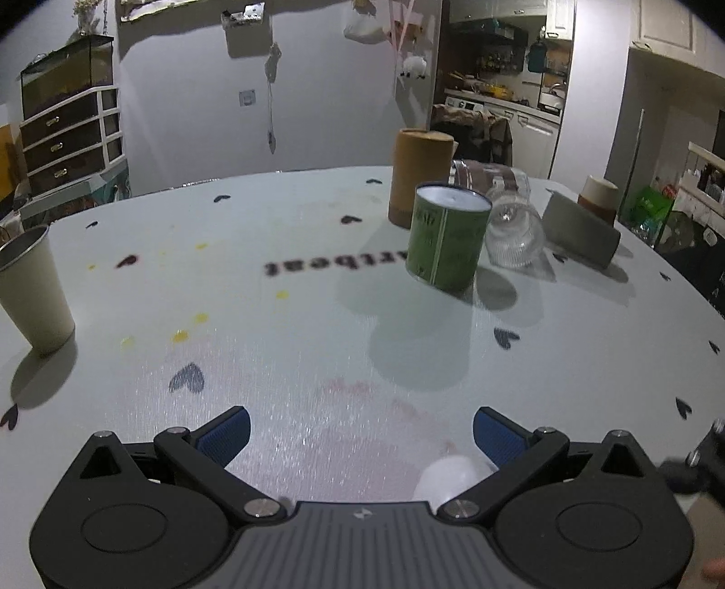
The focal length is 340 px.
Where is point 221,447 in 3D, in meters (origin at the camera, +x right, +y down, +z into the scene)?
(-0.049, 0.041, 0.106)

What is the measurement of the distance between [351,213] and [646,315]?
40.8 cm

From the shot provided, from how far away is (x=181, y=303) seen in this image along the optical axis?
0.915ft

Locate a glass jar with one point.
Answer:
(512, 231)

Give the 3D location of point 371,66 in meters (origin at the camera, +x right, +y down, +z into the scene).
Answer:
(0.034, -0.910, 0.900)

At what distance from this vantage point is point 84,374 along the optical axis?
0.681ft

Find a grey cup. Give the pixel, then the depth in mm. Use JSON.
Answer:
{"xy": [580, 231], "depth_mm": 368}

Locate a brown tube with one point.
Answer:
(419, 177)

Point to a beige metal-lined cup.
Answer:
(32, 290)

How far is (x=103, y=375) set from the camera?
0.210 m

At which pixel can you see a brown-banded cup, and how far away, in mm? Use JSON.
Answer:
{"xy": [598, 197], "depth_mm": 386}

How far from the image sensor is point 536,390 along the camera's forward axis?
22.5 cm

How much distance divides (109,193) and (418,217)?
40.47 inches

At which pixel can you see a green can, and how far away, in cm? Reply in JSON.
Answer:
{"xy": [447, 245], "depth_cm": 28.2}

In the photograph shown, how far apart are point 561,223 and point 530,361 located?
0.249 meters

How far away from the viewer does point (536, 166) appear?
1817 mm

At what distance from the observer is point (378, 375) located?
0.760ft

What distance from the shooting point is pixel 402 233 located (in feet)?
1.294

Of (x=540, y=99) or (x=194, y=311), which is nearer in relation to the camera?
(x=194, y=311)

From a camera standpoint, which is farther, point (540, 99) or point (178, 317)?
point (540, 99)

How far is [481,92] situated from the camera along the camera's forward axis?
2.239 meters

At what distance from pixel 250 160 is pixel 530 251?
104.0 centimetres

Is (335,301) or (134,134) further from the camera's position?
(134,134)
